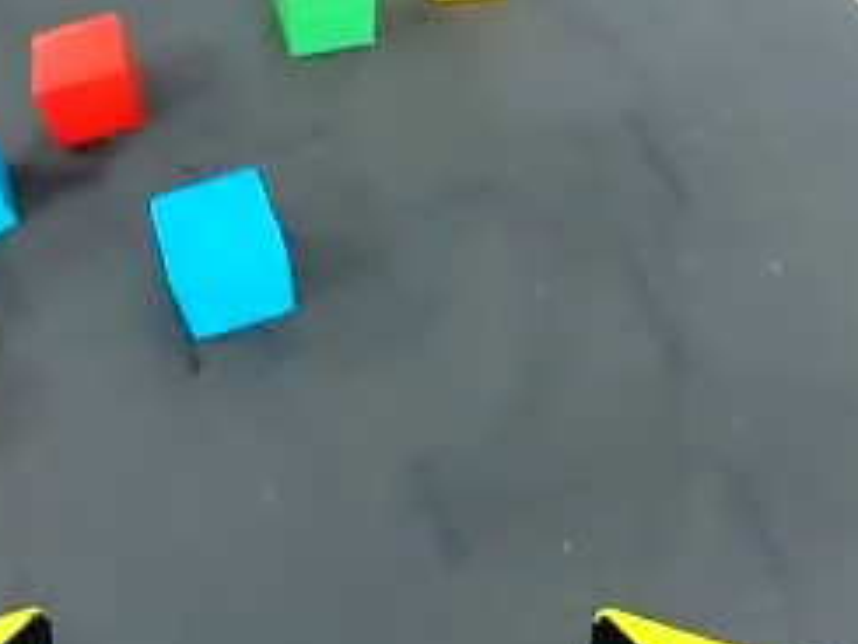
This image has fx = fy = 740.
the blue cube seen at <222, 239> grip opening: 30 mm
the blue cube seen at <222, 239> camera range: 182 mm
